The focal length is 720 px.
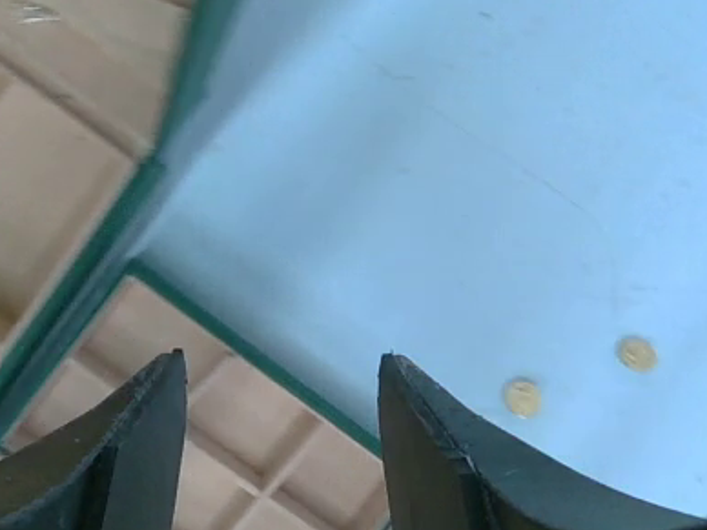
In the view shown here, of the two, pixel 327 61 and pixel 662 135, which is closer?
pixel 327 61

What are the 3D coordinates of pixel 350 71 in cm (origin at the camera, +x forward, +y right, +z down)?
(29.4, -0.2, -7.9)

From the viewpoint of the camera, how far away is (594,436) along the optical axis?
0.33 metres

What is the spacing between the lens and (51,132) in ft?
0.87

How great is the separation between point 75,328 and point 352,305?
0.371ft

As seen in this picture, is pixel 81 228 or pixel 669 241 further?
pixel 669 241

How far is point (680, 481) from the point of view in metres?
0.34

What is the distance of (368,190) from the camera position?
0.30 meters

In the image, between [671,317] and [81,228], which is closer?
[81,228]

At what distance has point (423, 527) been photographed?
0.10 m

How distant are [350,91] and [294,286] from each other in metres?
0.08

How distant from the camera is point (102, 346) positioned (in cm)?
27.8

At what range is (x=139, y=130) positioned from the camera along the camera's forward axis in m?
0.23

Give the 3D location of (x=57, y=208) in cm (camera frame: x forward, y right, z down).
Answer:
(26.9, -11.5, -2.2)

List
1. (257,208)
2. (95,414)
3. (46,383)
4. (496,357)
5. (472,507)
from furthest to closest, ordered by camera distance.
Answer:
(496,357) > (257,208) > (46,383) > (95,414) > (472,507)

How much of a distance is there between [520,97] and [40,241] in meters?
0.20

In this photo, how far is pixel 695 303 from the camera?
331mm

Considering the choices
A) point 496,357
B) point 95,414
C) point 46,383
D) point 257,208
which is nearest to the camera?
point 95,414

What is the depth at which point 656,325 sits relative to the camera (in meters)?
0.33

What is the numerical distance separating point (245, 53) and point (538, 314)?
0.17m

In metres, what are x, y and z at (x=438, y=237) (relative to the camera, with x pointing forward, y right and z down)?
(0.306, 0.035, -0.011)

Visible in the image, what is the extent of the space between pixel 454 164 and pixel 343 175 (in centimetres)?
4.7

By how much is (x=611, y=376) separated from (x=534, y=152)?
105mm
